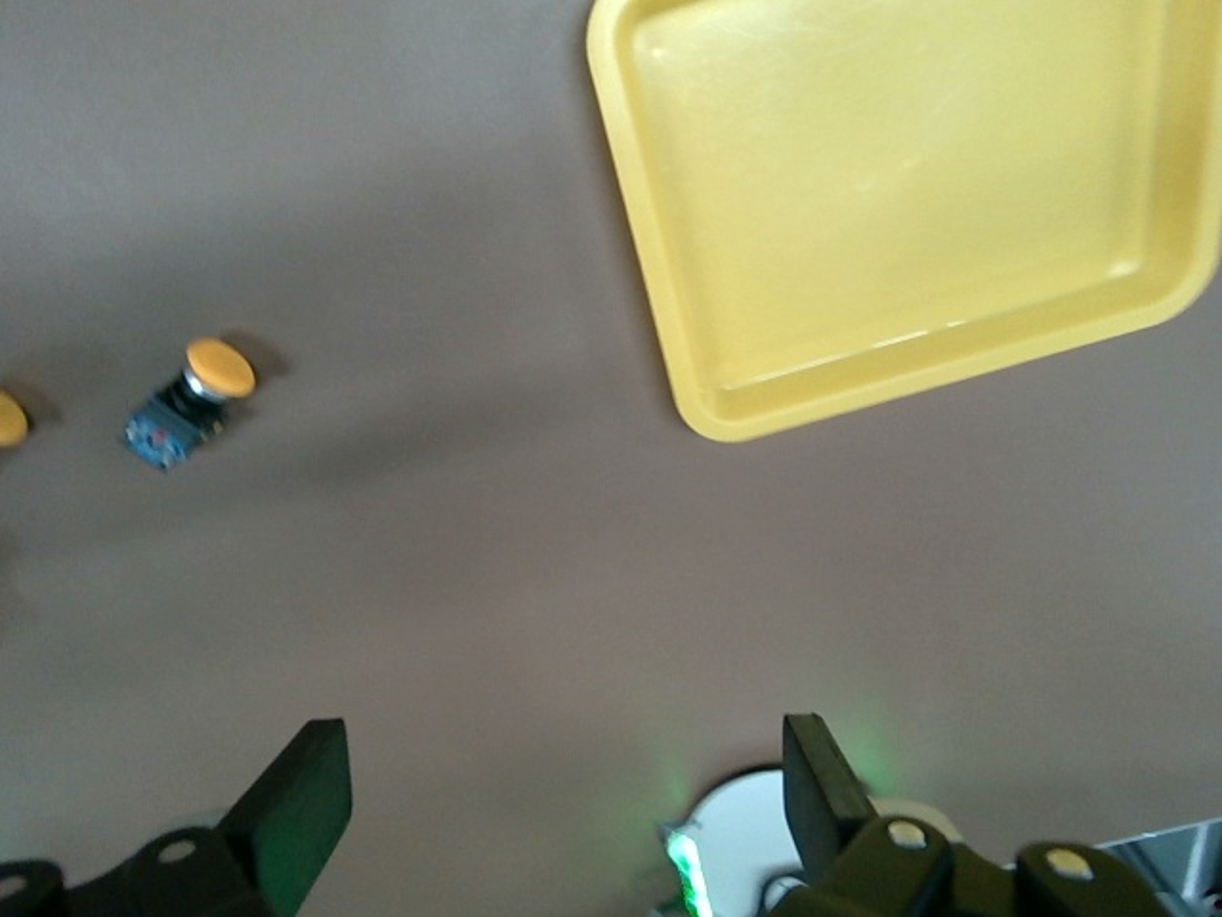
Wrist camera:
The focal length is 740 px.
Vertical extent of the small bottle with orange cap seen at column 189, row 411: 3 centimeters.
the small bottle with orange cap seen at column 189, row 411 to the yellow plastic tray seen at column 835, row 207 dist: 39 centimeters.
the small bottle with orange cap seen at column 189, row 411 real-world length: 9 centimeters.
